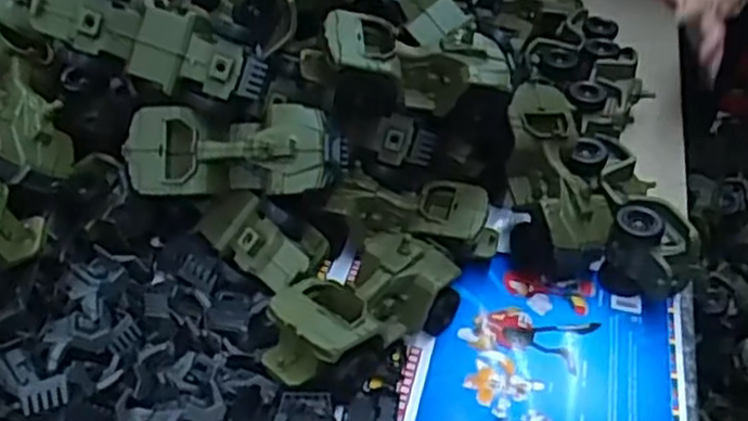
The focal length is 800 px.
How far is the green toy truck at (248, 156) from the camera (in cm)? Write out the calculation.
Edge pixels: (121, 152), (346, 152)
True size ≈ 20.2 cm
Size in pixels = 346 - 121 = 225 px
Distance = focal length × true size / size in pixels = 800 × 20.2 / 225 = 71.8 cm
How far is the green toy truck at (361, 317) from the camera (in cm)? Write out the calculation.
Edge pixels: (263, 365), (443, 253)
True size ≈ 17.9 cm
Size in pixels = √((443 - 263)² + (365 - 253)²) = 212 px
Distance = focal length × true size / size in pixels = 800 × 17.9 / 212 = 67.5 cm
